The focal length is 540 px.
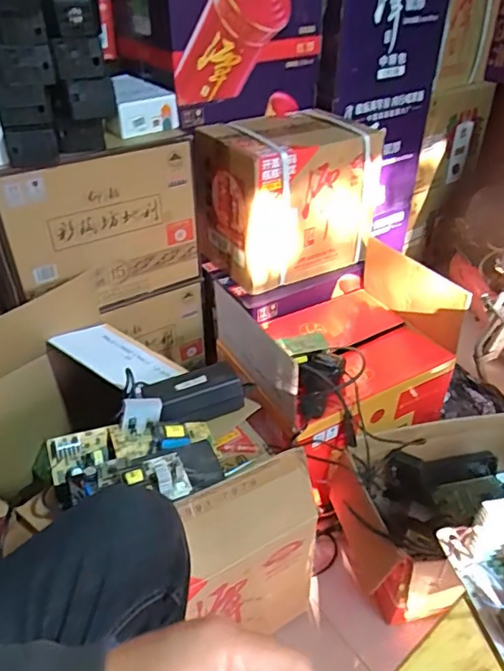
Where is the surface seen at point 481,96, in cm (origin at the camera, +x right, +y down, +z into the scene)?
(65.0, -67.6, 151.6)

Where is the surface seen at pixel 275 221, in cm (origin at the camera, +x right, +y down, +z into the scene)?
(4.6, -22.5, 105.4)

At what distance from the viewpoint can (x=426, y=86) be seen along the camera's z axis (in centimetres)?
130.9

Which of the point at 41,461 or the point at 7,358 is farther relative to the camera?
the point at 41,461

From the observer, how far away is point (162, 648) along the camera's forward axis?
26.4 centimetres

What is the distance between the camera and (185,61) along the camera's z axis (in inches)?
40.01

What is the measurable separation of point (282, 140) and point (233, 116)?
0.176 metres

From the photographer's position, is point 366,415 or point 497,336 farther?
point 497,336

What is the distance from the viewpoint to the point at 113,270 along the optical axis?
1.075 meters

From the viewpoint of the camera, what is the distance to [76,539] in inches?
19.84

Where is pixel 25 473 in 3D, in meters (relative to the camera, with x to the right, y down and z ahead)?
(-0.459, 0.280, 1.083)

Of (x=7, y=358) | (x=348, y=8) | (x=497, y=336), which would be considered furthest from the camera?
(x=497, y=336)

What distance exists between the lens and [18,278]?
981mm

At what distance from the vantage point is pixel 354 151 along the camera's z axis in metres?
1.040

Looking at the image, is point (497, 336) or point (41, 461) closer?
point (41, 461)

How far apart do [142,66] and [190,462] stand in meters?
0.869

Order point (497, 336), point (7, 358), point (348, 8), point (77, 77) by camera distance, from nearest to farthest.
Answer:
point (77, 77), point (7, 358), point (348, 8), point (497, 336)

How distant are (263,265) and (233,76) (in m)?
0.390

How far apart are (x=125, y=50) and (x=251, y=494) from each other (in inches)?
37.60

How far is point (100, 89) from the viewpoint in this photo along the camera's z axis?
0.871m

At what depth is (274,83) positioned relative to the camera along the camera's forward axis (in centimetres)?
114.7

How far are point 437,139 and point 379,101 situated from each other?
350mm

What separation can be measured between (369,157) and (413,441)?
1.851 feet
